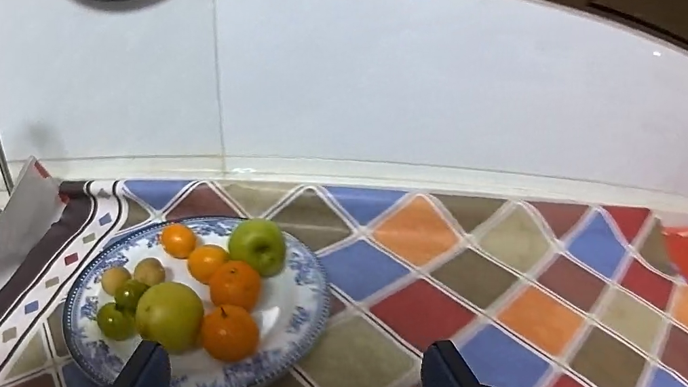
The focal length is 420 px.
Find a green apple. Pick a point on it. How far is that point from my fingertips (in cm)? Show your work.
Where the fingertips would meet: at (299, 345), depth ≈ 12.9 cm
Green apple: at (257, 242), depth ≈ 33.9 cm
Ahead = object depth − fingertip depth = 33.9 − 12.9 = 21.0 cm
Right of the fingertips ≈ -3.2 cm
Down from the fingertips ≈ -2.6 cm
Distance = √(ahead² + right² + down²) = √(21.0² + (-3.2)² + (-2.6)²) = 21.4 cm
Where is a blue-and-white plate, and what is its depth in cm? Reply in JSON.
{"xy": [291, 309], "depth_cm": 31.7}
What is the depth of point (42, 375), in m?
0.261
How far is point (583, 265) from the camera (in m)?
0.368
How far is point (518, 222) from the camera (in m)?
0.392
